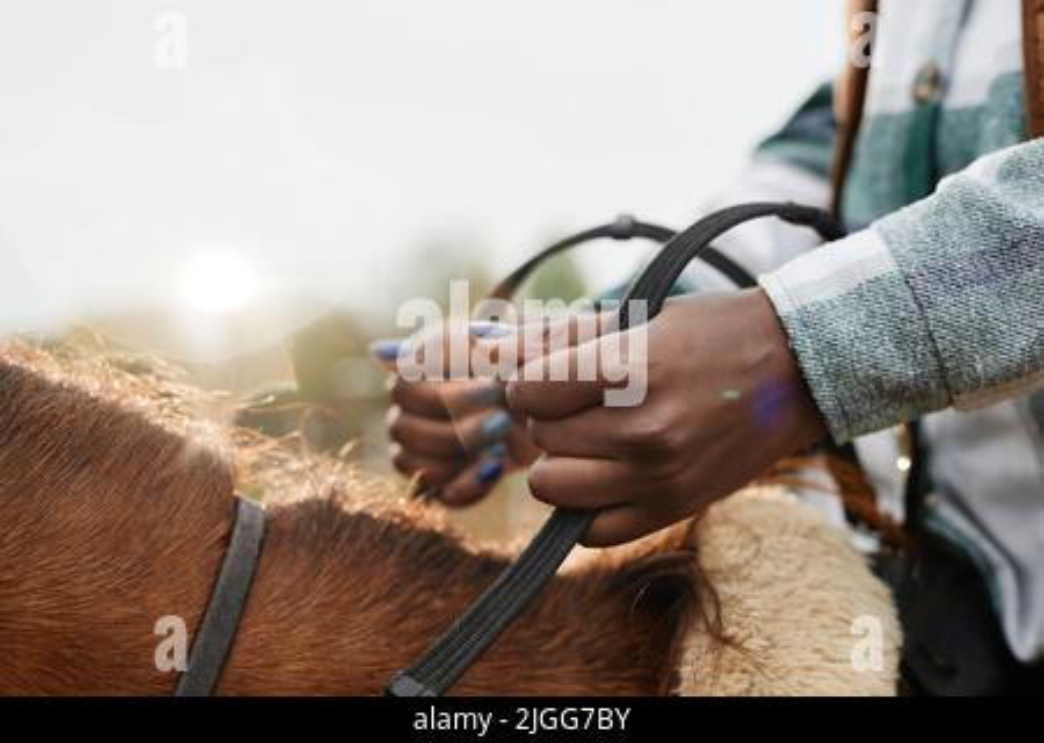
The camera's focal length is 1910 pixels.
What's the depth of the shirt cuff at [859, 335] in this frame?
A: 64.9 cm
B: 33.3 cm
A
